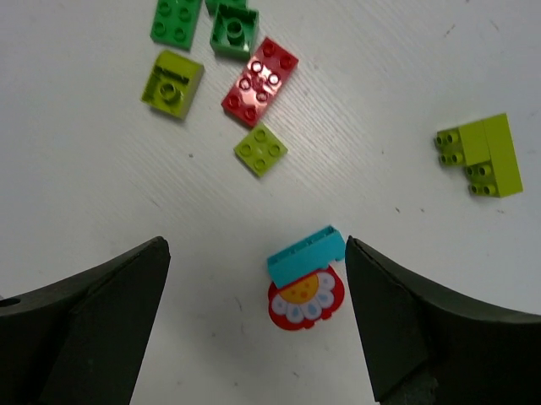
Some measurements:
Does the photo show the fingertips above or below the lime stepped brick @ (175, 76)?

below

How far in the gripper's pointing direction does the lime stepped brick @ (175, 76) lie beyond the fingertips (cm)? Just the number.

16

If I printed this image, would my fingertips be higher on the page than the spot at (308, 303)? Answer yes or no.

yes

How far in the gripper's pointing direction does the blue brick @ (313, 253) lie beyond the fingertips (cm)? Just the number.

5

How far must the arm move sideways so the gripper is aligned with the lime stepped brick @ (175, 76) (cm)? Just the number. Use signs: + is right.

-7

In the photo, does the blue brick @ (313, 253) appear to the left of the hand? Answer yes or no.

no

